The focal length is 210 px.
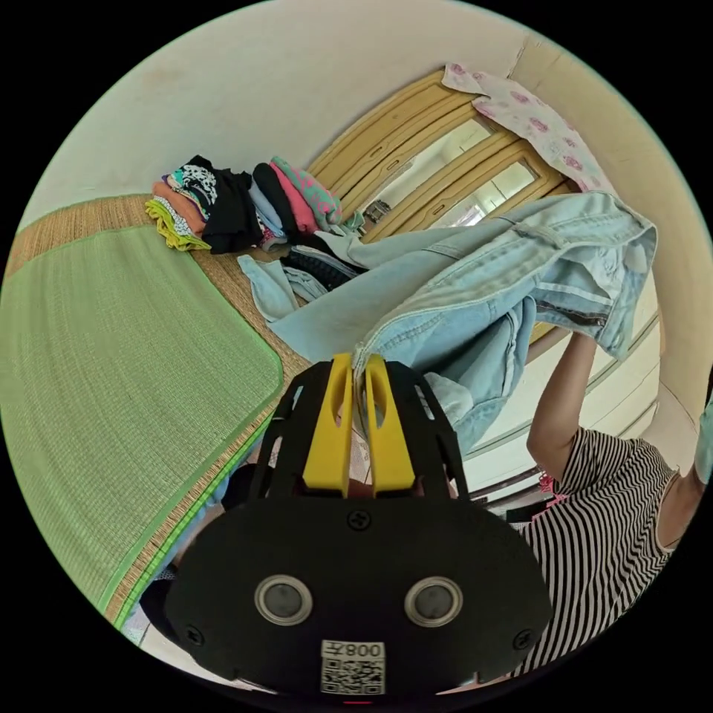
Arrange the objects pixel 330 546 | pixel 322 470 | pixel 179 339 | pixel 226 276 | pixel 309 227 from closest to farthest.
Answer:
pixel 330 546 < pixel 322 470 < pixel 179 339 < pixel 226 276 < pixel 309 227

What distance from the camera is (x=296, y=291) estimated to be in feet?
2.526

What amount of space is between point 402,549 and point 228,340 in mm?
549

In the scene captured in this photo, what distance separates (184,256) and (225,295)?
20.2 centimetres

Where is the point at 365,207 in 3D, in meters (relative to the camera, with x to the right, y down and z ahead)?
(0.041, -0.912, 1.034)

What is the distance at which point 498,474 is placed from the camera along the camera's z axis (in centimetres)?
156.3

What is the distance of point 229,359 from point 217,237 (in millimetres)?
352

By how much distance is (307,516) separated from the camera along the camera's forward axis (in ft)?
0.155

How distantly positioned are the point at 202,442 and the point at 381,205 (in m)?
1.337

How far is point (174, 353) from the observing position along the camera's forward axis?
343 mm

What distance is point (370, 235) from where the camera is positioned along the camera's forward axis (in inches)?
42.69

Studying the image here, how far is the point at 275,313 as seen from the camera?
613 millimetres

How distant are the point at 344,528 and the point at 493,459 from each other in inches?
82.06

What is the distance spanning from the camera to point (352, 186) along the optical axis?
0.958m

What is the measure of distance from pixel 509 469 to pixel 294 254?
231.1cm

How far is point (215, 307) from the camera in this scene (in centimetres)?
47.6

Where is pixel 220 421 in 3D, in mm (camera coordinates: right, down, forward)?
(-271, 115, 350)

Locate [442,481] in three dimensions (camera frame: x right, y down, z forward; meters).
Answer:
(0.028, 0.040, 0.060)

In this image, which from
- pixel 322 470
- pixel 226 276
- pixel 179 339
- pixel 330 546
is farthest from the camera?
pixel 226 276

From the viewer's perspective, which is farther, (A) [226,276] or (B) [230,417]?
(A) [226,276]

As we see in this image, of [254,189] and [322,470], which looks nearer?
[322,470]

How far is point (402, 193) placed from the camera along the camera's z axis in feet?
3.131

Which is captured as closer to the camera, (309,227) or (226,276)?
(226,276)
